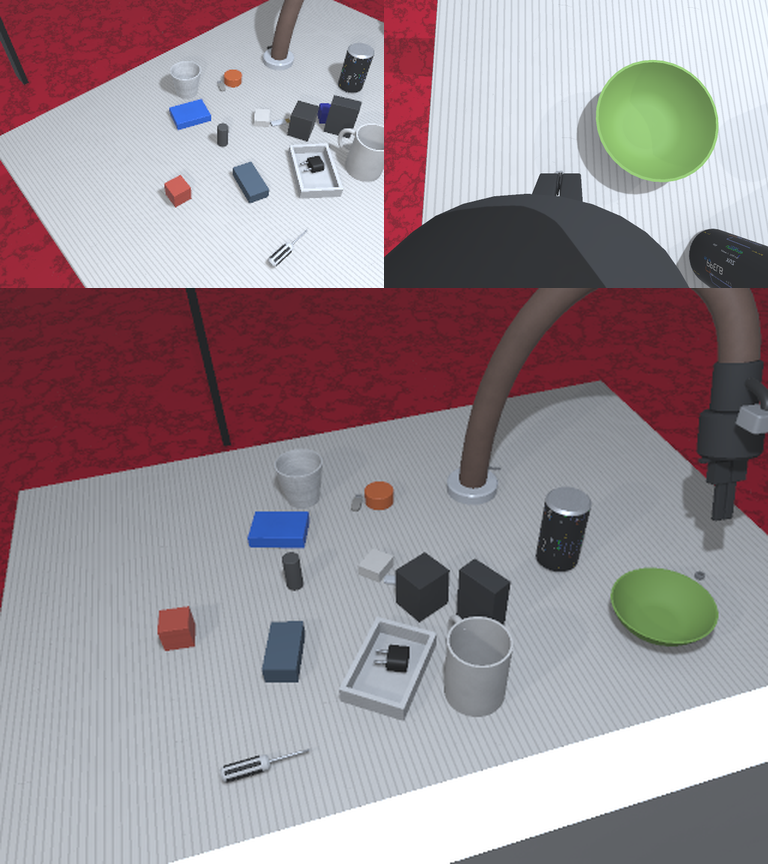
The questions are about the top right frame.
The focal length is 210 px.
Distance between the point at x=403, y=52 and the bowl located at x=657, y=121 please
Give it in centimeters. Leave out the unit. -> 140.5
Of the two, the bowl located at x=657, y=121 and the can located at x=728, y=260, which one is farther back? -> bowl
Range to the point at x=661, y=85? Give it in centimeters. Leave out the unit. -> 26.8
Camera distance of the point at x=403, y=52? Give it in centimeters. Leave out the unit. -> 111.4
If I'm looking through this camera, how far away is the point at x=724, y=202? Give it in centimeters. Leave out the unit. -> 26.9
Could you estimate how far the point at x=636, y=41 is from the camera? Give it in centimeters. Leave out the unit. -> 29.6
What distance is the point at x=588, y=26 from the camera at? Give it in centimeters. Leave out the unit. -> 29.5
